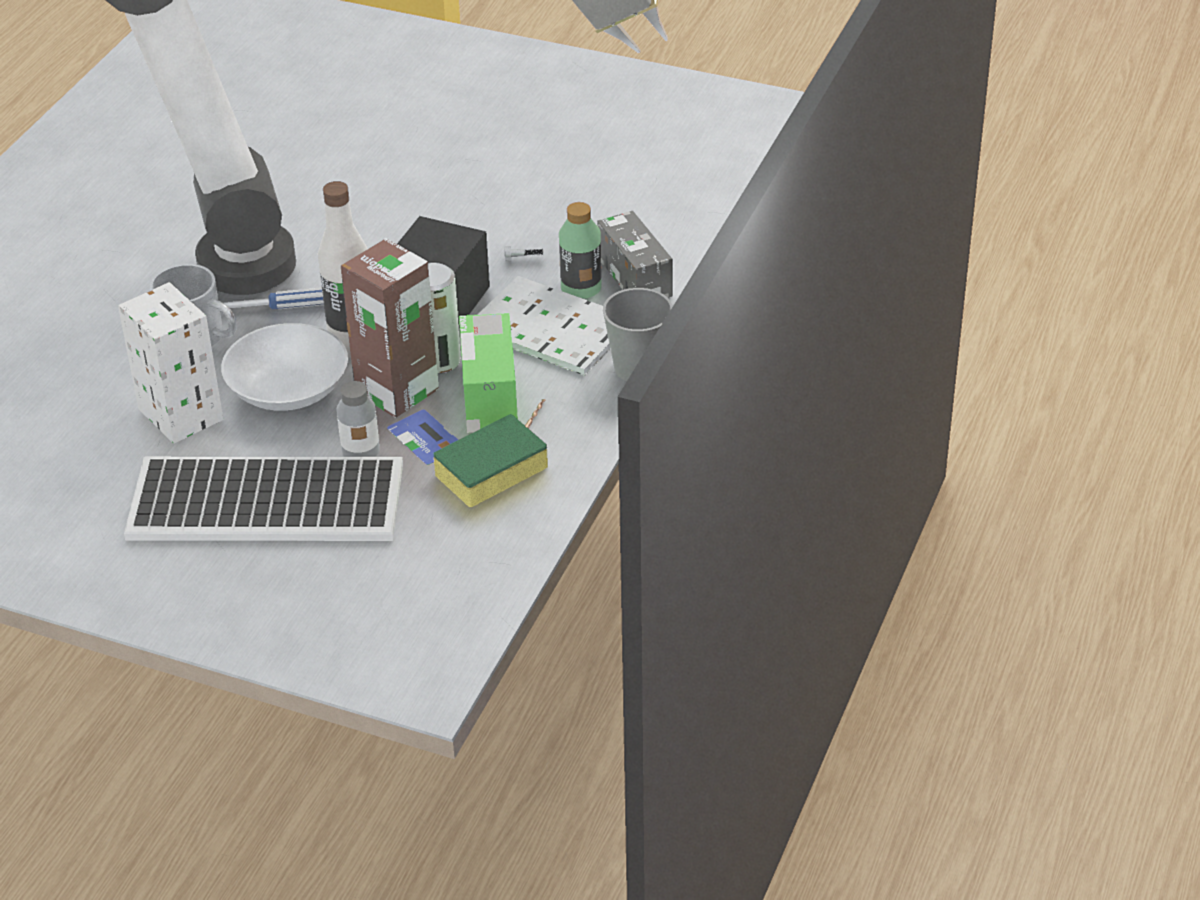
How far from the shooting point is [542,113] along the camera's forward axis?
322.5cm

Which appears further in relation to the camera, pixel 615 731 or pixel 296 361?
pixel 615 731

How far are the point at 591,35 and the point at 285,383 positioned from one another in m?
2.036

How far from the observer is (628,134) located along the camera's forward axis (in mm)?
3181

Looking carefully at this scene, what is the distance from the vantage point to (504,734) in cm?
323.4

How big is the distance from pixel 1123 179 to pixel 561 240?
5.616ft

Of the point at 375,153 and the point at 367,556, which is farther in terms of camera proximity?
the point at 375,153

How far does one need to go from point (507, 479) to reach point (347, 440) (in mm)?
194

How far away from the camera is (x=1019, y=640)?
3.351 metres

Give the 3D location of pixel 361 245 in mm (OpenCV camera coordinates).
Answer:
(-284, -243, 2740)

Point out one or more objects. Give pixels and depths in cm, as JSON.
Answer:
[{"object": "screwdriver", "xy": [285, 299], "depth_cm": 288.5}, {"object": "book", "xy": [553, 325], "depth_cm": 284.5}]

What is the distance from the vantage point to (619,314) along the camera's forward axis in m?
2.778

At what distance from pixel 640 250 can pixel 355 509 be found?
0.536 m

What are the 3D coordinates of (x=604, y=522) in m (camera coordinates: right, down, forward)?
(0.007, 0.112, 3.557)

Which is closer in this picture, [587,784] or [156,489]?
[156,489]

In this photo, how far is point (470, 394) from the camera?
267.4cm

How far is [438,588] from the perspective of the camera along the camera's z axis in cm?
251.8

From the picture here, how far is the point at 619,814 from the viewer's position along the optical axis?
312.1 cm
